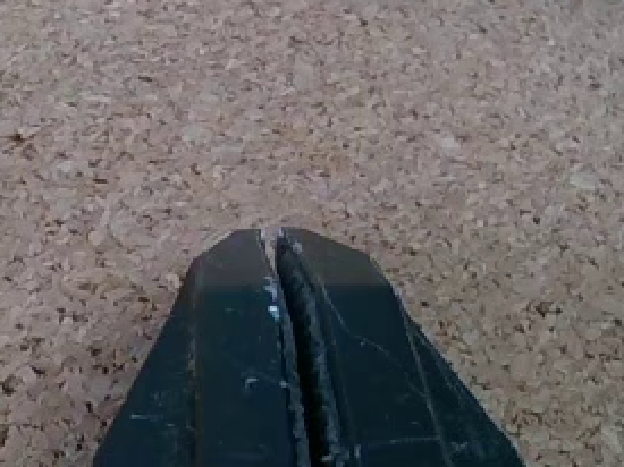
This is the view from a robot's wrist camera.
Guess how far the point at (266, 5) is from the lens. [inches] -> 5.7
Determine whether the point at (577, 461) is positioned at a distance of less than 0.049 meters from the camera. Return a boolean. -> false
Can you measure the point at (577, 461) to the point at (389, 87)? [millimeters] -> 60
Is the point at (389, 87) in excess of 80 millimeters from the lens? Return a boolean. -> true
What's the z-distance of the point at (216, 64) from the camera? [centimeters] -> 13.3
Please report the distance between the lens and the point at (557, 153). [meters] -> 0.136
